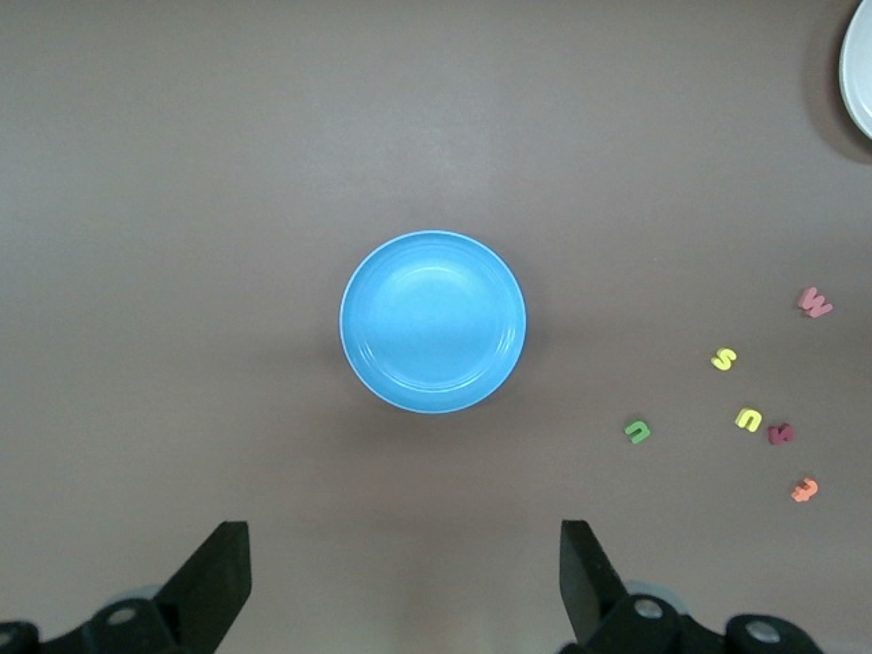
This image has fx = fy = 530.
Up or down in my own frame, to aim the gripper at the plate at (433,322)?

up

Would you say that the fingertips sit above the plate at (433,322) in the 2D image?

no

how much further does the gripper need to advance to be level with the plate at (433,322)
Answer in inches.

16.5

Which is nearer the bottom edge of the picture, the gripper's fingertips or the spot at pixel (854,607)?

the spot at pixel (854,607)

